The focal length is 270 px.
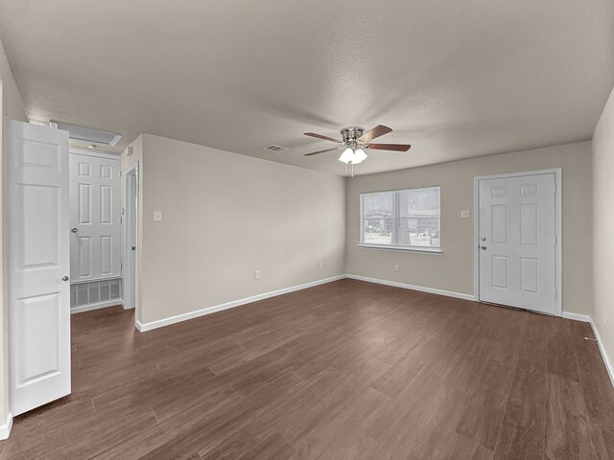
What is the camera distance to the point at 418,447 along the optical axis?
1.62m

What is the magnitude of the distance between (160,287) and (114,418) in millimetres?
1765

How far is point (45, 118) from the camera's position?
2.87 metres

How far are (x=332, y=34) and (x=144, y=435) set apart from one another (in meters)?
2.73

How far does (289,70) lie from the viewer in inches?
77.3

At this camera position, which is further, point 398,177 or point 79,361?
point 398,177

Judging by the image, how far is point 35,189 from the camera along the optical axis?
196 cm

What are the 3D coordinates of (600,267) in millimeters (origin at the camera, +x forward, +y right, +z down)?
(2863, 3103, 401)

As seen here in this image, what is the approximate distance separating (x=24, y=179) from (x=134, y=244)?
7.64 ft

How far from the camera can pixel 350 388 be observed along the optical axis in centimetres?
220

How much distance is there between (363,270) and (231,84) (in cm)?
490

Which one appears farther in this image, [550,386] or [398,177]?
[398,177]

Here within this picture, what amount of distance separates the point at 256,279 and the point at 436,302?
3.03 metres

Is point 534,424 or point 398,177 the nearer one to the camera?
point 534,424

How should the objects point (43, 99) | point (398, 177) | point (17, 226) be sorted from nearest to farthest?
1. point (17, 226)
2. point (43, 99)
3. point (398, 177)

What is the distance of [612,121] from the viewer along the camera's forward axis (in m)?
2.24

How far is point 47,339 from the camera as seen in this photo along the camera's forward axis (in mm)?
2020

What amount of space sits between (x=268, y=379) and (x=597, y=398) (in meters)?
2.57

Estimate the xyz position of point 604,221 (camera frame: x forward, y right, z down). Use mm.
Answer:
(2578, 2840, -78)

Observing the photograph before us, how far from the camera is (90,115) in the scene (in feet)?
9.12

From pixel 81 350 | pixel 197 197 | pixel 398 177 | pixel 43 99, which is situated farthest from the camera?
pixel 398 177

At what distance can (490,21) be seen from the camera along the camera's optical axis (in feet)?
4.83

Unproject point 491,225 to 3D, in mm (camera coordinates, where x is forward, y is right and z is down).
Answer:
(4379, 2990, -70)
